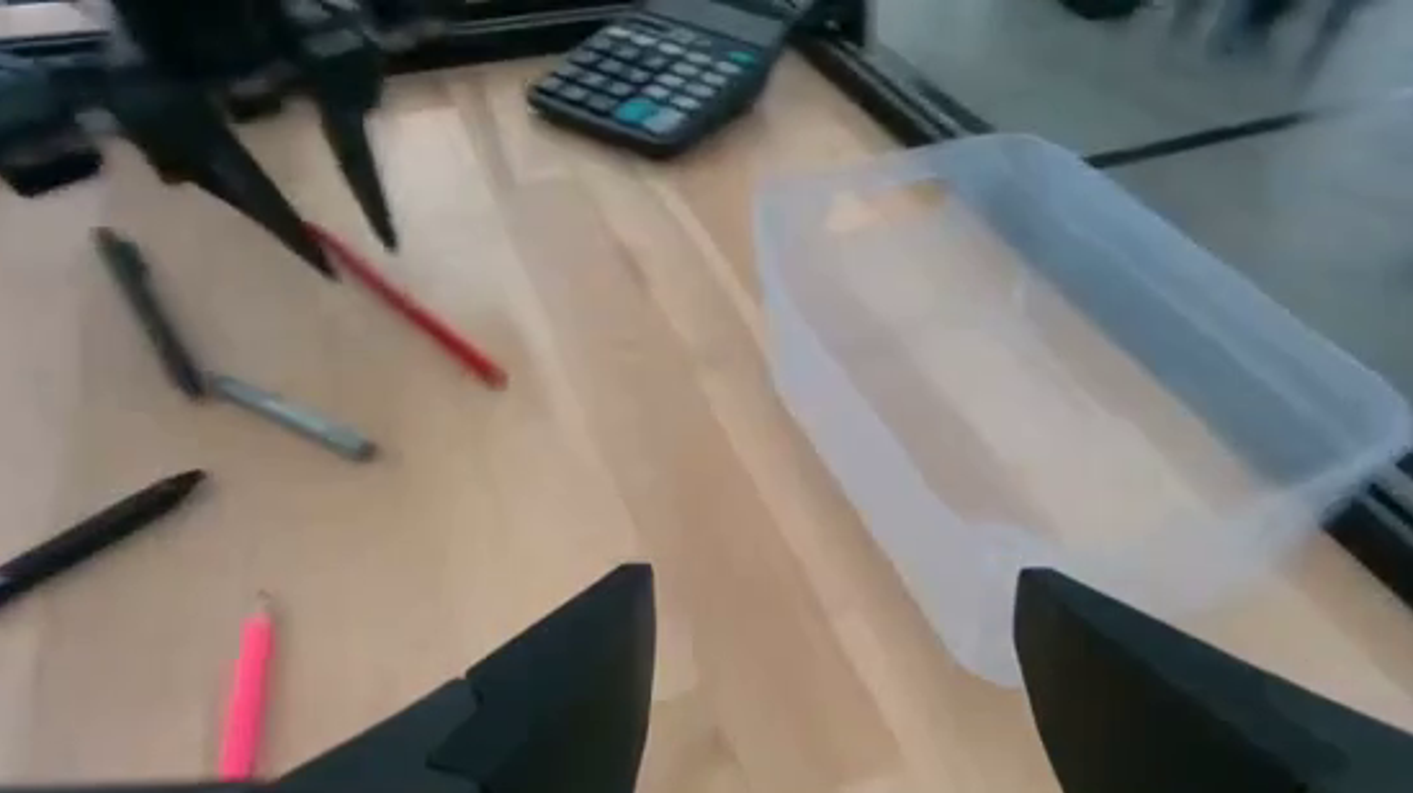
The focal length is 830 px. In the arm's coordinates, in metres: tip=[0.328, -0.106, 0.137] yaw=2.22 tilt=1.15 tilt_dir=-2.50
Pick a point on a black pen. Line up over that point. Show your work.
Black pen: at (68, 549)
Going straight down, the gripper lands: below the picture
Offset right in the picture ≈ -0.242 m
Offset up in the picture ≈ 0.108 m
Picture right, in the arm's axes = (cos(yaw), sin(yaw)) = (cos(2.22), sin(2.22)) = (-0.605, 0.797)
Picture up, in the arm's axes = (-sin(yaw), cos(yaw)) = (-0.797, -0.605)
Move = offset right × picture right + offset up × picture up = -0.242 × (-0.605, 0.797) + 0.108 × (-0.797, -0.605) = (0.060, -0.258) m
Goal = tip + move = (0.328, -0.106) + (0.060, -0.258) = (0.388, -0.364) m
Distance to move = √(0.060² + (-0.258)²) = 0.265 m
Lined up to begin with (within 0.02 m)? 0.265 ≥ 0.02, so no
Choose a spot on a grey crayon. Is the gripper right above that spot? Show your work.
Grey crayon: at (245, 395)
Going straight down, the gripper lands: below the picture
Offset right in the picture ≈ -0.217 m
Offset up in the picture ≈ 0.187 m
Picture right, in the arm's axes = (cos(yaw), sin(yaw)) = (cos(2.22), sin(2.22)) = (-0.605, 0.797)
Picture up, in the arm's axes = (-sin(yaw), cos(yaw)) = (-0.797, -0.605)
Move = offset right × picture right + offset up × picture up = -0.217 × (-0.605, 0.797) + 0.187 × (-0.797, -0.605) = (-0.018, -0.286) m
Goal = tip + move = (0.328, -0.106) + (-0.018, -0.286) = (0.310, -0.392) m
Distance to move = √((-0.018)² + (-0.286)²) = 0.287 m
Lined up (within 0.02 m)? 0.287 ≥ 0.02, so no
